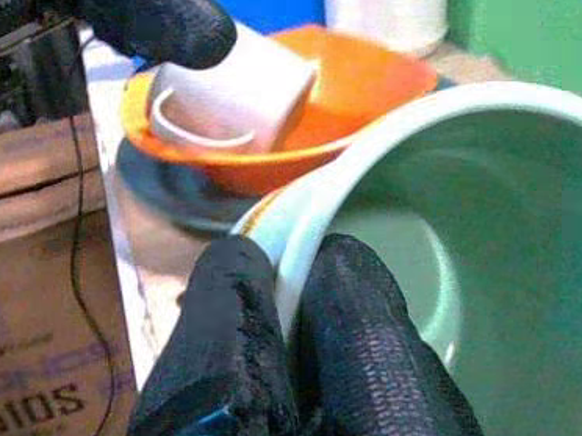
[INFO] farther from viewpoint the surface at (x=545, y=28) vs the surface at (x=431, y=44): the surface at (x=431, y=44)
[INFO] the surface at (x=323, y=377) depth (from camera): 7 centimetres
[INFO] real distance the surface at (x=437, y=372) to the surface at (x=431, y=44): 51 centimetres
[INFO] distance from camera to the surface at (x=332, y=35): 43 centimetres
[INFO] 3D distance between the surface at (x=545, y=28) and the surface at (x=332, y=35): 15 centimetres
